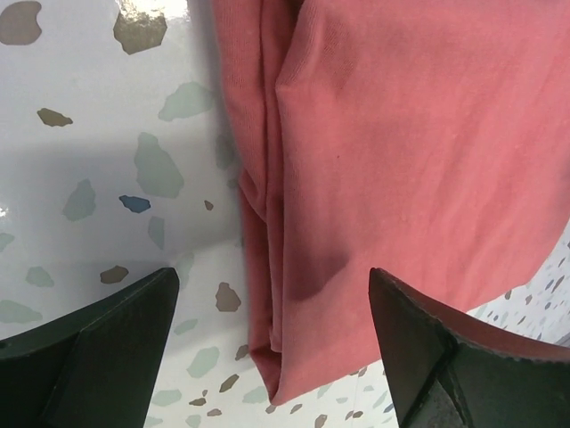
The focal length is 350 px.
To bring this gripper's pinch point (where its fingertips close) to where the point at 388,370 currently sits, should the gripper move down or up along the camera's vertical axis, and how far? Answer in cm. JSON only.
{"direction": "down", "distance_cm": 2.9}

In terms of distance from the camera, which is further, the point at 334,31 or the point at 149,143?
the point at 149,143

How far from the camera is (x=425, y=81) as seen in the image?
13.1 cm

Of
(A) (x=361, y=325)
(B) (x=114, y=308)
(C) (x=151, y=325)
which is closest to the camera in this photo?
(B) (x=114, y=308)

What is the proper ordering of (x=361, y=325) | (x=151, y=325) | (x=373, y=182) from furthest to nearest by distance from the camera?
(x=361, y=325) > (x=373, y=182) > (x=151, y=325)

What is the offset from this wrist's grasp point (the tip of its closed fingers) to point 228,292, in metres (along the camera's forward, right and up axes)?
(0.023, -0.023, -0.013)

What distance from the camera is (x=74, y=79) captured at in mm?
106

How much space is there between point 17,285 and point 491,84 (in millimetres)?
204

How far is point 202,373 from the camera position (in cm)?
18.6

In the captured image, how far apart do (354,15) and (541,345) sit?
0.311 feet

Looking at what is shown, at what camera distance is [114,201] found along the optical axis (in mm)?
126

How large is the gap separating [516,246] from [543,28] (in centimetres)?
13.8

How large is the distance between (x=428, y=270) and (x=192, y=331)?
5.10 inches

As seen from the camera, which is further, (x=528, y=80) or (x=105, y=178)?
(x=528, y=80)

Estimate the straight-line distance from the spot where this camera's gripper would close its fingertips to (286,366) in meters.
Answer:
0.05

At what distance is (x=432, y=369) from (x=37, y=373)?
85 mm

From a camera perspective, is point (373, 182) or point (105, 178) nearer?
point (105, 178)

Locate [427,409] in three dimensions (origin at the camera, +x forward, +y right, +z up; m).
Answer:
(0.088, 0.035, -0.049)

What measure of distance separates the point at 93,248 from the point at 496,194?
20.5 centimetres

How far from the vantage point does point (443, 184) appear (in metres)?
0.17

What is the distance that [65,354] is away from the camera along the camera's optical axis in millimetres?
73

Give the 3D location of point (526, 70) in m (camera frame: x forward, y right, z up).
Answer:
(0.157, 0.108, 0.067)

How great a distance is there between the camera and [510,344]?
0.07 m

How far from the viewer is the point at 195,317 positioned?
0.17m

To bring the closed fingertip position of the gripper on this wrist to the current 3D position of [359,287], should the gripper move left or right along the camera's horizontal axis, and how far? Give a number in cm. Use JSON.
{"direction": "right", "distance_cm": 4.1}

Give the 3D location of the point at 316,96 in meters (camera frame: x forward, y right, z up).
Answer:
(0.114, 0.009, 0.040)

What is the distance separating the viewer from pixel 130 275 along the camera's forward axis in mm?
142
